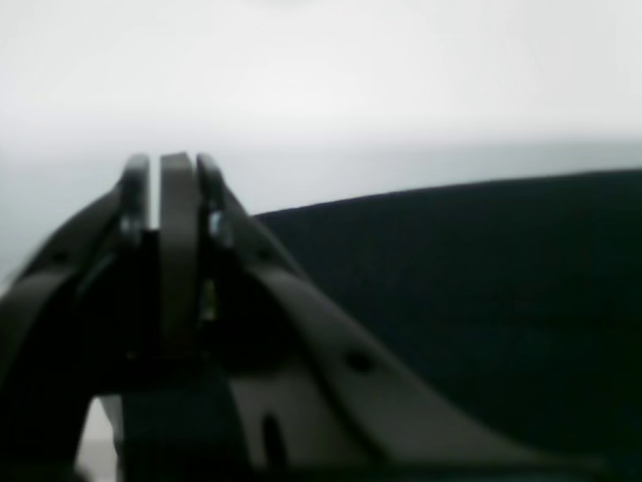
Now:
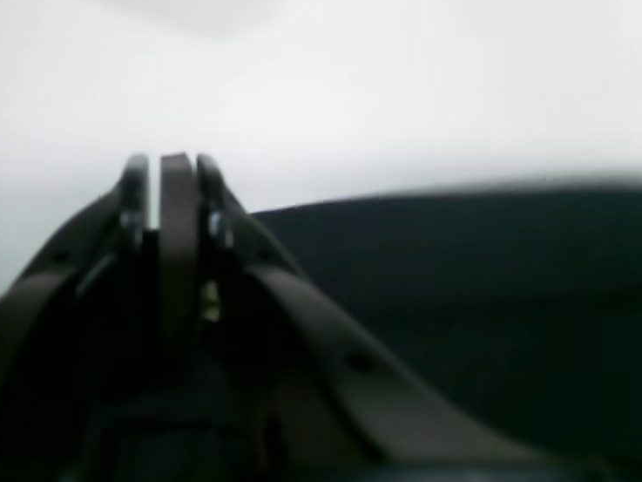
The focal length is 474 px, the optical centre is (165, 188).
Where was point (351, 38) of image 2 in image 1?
[431, 15]
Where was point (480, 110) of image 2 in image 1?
[584, 104]
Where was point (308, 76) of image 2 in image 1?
[378, 65]
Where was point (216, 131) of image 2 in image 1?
[265, 135]
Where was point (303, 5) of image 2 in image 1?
out of view
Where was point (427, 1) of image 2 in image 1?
out of view
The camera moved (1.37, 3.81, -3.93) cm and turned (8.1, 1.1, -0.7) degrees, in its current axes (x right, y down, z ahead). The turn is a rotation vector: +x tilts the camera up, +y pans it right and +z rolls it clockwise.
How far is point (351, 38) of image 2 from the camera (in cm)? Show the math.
In image 1: (431, 15)
Lens distortion: small
Without the rotation = (431, 15) rotated by (-8.1, -1.1, 0.7) degrees = (411, 92)
Disparity in x = 411 - 351 = 60 px
Pixels from centre = 411 - 165 = 246 px
Depth = (focal length * move right - pixels from centre * move ahead) / disparity = (474 * 1.37 - 246 * (-3.93)) / 60 = (649.38 - (-966.78)) / 60 = 1616.16 / 60 = 26.9 cm
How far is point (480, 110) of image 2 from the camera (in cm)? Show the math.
In image 1: (584, 104)
Lens distortion: small
Without the rotation = (584, 104) rotated by (-8.1, -1.1, 0.7) degrees = (563, 178)
Disparity in x = 563 - 480 = 83 px
Pixels from centre = 563 - 165 = 398 px
Depth = (focal length * move right - pixels from centre * move ahead) / disparity = (474 * 1.37 - 398 * (-3.93)) / 83 = (649.38 - (-1564.14)) / 83 = 2213.52 / 83 = 26.7 cm
